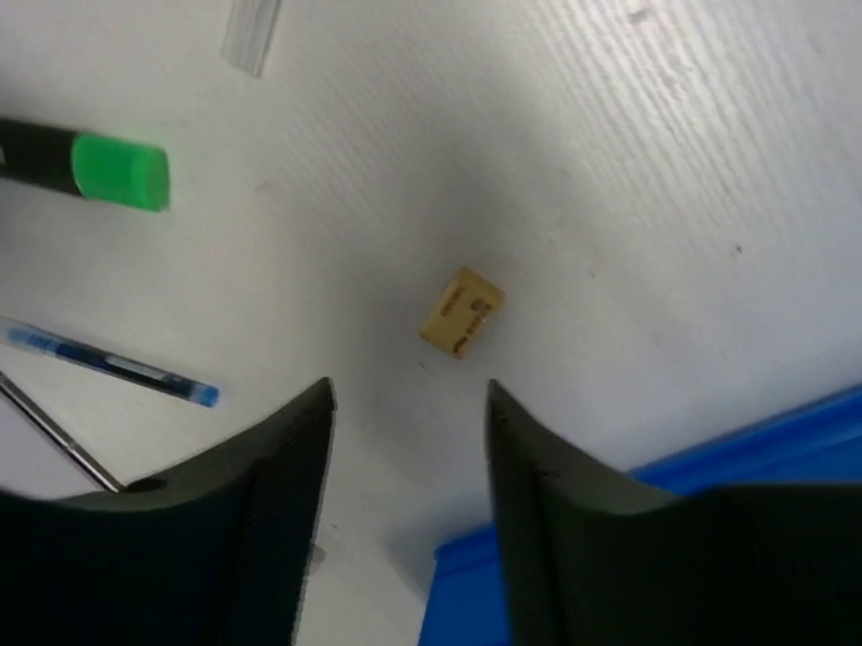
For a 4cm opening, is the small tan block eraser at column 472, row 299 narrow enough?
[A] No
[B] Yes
B
